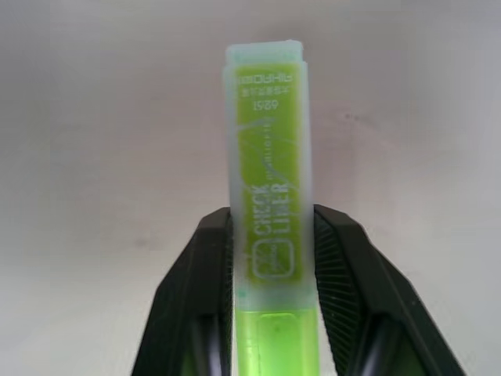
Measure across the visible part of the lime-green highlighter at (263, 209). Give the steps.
True size ≈ 2.2 cm
Opposite edges: (231, 211), (311, 207)
Apparent size = sqrt((311 - 231)^2 + (211 - 207)^2) = 80 px
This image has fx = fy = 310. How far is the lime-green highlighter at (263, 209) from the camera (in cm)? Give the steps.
Depth = focal length * true size / apparent size = 310 * 2.2 / 80 = 8.5 cm
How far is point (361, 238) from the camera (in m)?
0.07
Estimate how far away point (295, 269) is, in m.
0.08
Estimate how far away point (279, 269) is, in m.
0.09
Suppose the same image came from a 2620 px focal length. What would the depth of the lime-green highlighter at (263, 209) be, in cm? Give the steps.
Depth = focal length * true size / apparent size = 2620 * 2.2 / 80 = 72.1 cm
